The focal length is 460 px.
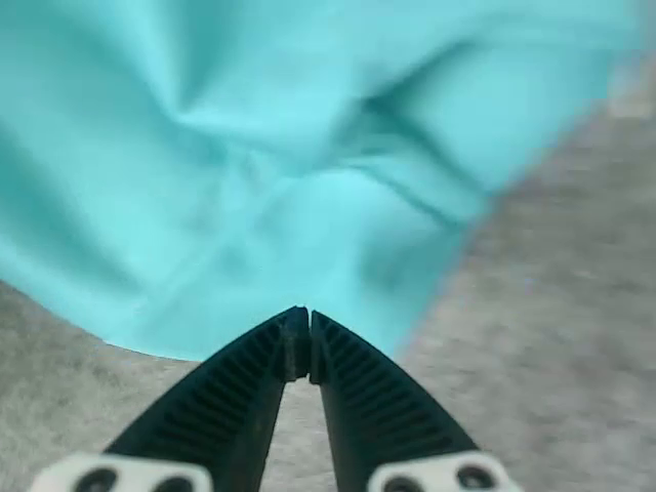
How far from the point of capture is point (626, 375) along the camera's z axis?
19.2 cm

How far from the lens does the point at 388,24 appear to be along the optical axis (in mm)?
134

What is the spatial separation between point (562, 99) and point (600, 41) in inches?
0.72

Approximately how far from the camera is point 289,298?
0.586ft

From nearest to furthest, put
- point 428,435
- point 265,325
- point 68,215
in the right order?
1. point 428,435
2. point 265,325
3. point 68,215

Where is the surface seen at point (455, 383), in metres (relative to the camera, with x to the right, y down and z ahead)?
(0.050, 0.058, 0.197)

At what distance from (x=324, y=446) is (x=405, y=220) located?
0.12 metres

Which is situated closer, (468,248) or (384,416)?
(384,416)

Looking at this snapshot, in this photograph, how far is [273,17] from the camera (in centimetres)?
13.1

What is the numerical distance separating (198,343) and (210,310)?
18 mm

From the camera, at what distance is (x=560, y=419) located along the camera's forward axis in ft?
0.67

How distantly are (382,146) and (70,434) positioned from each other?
19.5 centimetres

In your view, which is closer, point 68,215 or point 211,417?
point 211,417

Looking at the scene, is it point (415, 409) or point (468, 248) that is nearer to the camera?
point (415, 409)

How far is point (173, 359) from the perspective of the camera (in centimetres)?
19.4

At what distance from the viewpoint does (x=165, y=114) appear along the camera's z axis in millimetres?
147

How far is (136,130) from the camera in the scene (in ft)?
0.49

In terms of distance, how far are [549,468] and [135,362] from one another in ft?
0.64

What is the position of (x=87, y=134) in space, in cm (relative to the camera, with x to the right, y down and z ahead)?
(-8.1, -3.6, 15.1)

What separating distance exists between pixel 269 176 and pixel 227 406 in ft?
0.28

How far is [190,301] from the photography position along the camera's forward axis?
181 mm

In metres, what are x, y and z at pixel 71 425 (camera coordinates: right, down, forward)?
(-0.123, 0.083, 0.213)

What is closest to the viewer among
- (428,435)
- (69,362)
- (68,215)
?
(428,435)
